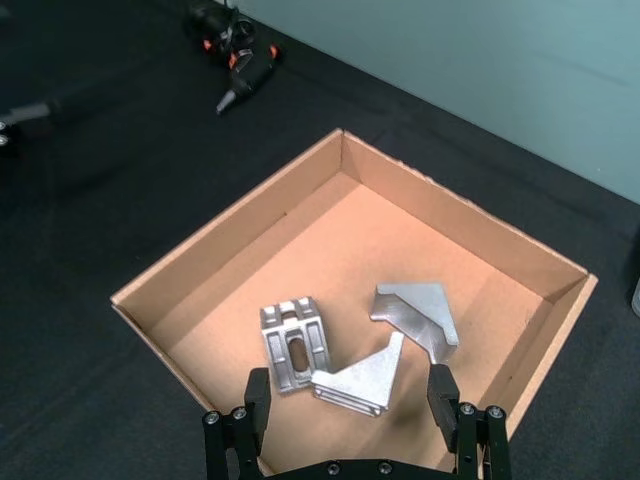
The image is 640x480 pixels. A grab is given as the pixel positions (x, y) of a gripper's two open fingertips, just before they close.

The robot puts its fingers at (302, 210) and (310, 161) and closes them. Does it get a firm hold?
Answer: No

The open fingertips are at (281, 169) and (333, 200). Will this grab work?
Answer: Yes

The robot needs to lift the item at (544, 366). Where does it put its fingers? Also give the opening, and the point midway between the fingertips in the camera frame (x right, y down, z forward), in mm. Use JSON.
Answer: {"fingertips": [[453, 416], [493, 477]], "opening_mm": 32, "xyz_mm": [80, 107, 204]}

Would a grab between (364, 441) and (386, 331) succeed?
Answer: Yes

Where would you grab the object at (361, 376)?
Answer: [[335, 354], [408, 431]]

